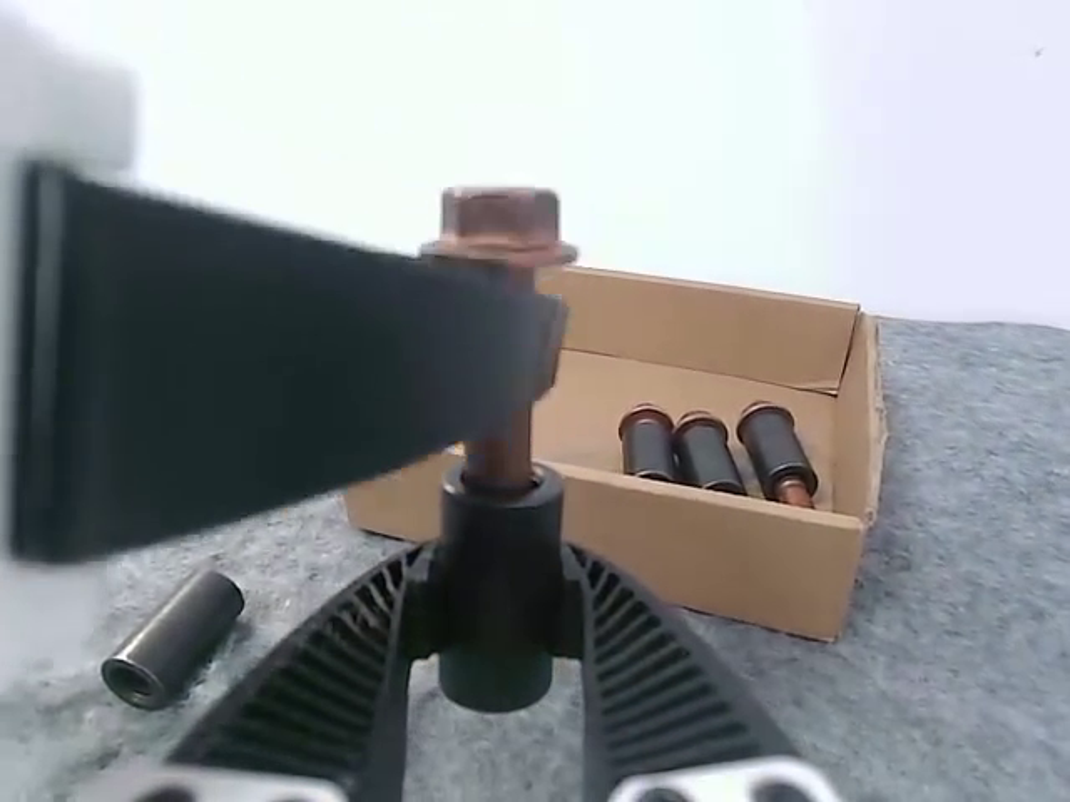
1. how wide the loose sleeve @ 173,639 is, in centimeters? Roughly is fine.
It measures about 2 centimeters.
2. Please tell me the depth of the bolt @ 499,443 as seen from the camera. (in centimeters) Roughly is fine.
The depth is 11 centimeters.
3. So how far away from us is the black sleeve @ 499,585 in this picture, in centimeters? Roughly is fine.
Approximately 11 centimeters.
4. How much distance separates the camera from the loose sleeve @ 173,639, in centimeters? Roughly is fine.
About 20 centimeters from the camera.
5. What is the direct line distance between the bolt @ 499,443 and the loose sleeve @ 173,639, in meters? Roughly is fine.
About 0.14 meters apart.
